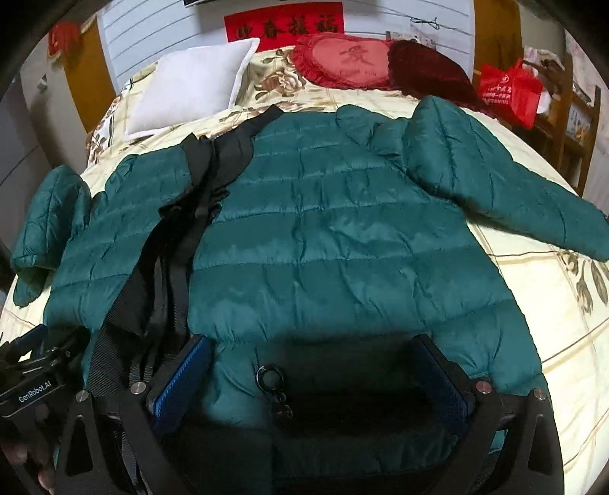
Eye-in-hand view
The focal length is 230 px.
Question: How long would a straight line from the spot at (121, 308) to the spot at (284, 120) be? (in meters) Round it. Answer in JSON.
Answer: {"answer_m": 0.29}

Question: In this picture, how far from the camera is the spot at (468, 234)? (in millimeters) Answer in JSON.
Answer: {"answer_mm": 140}

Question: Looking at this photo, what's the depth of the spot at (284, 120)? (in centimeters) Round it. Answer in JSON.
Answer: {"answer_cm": 27}

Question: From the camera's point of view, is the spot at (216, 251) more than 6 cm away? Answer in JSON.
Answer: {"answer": true}

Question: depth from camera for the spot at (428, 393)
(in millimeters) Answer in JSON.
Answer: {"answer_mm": 77}

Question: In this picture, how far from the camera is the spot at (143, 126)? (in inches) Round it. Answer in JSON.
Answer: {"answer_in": 20}

